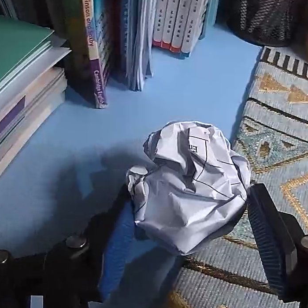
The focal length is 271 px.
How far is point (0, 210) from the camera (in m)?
0.120
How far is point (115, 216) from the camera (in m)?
0.091
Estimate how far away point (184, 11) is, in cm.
19.9
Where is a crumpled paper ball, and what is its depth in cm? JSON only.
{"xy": [192, 185], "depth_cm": 10.3}
